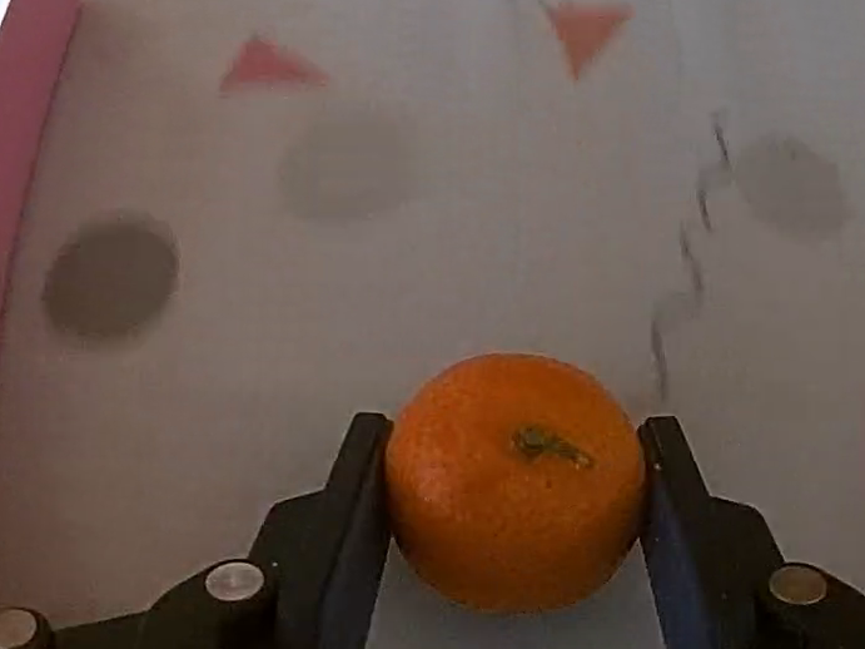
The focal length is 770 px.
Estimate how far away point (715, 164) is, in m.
0.176
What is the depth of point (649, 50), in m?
0.196
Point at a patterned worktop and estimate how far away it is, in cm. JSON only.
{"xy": [470, 62], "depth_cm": 18.6}
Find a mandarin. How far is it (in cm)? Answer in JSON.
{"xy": [513, 484], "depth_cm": 9.4}
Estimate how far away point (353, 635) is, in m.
0.080
